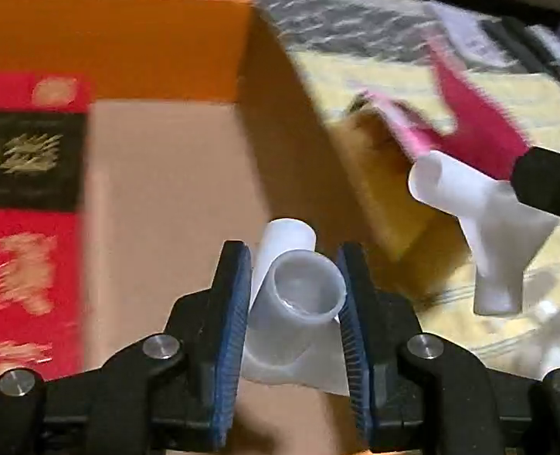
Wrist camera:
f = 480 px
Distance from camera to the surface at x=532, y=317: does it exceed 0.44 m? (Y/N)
N
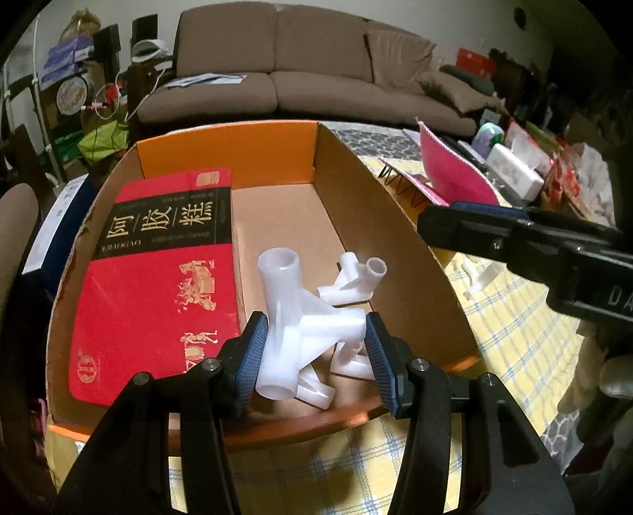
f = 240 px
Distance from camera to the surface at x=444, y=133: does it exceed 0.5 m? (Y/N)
Y
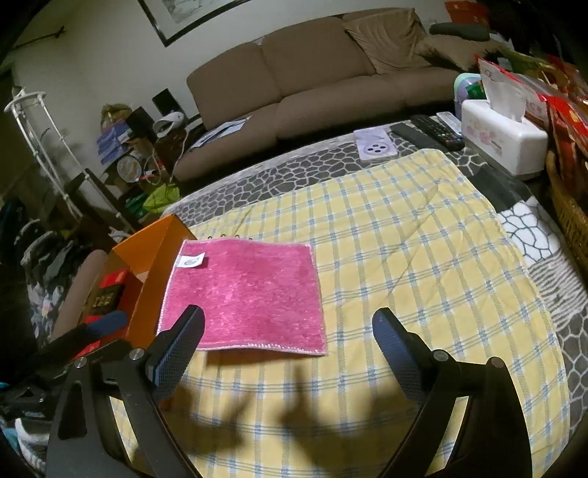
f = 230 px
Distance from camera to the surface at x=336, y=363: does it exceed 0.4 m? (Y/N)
N
